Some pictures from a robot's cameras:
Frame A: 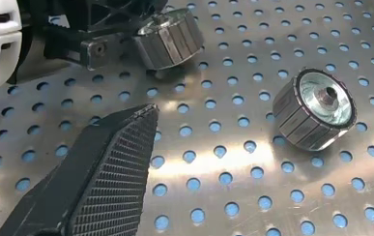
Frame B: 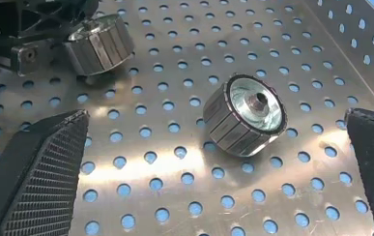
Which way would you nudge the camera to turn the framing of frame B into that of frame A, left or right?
left
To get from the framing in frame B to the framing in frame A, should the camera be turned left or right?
left
